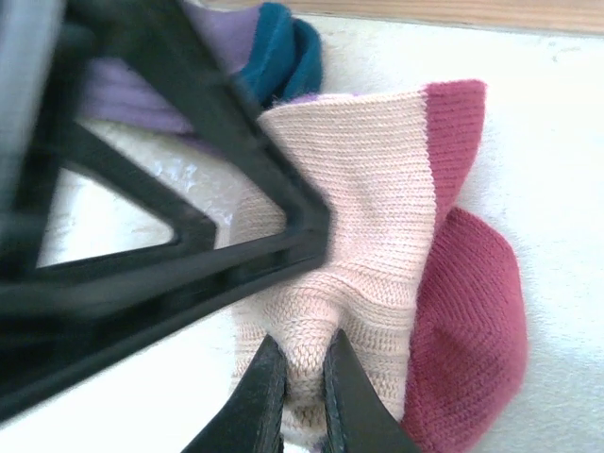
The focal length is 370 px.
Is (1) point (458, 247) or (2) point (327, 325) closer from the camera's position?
(2) point (327, 325)

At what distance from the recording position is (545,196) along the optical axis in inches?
4.74

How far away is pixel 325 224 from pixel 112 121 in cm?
17.1

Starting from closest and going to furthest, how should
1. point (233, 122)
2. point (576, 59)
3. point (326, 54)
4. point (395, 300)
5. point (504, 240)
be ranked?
point (233, 122) → point (395, 300) → point (504, 240) → point (576, 59) → point (326, 54)

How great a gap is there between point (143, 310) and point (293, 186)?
0.041 metres

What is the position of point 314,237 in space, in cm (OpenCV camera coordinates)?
(0.4, 0.3, 9.1)

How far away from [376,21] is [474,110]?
10.1 cm

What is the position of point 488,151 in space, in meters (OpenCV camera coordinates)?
(0.068, -0.026, 0.133)

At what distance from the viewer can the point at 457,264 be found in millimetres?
106

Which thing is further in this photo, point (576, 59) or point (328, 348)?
point (576, 59)

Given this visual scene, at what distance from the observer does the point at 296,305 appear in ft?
0.271

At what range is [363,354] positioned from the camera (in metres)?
0.092

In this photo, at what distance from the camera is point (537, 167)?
12.5cm

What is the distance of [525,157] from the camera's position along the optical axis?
0.419 ft

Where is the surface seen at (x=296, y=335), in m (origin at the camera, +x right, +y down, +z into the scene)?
(-0.001, 0.023, 0.077)

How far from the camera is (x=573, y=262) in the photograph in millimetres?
110

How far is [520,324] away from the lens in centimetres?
9.6

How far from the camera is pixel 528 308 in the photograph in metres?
0.109

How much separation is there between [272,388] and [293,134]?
2.41 inches

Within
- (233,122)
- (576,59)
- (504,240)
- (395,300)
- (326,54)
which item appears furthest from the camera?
(326,54)

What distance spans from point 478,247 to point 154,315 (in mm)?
90

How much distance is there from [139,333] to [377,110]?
0.074 meters

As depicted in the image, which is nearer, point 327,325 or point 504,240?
point 327,325
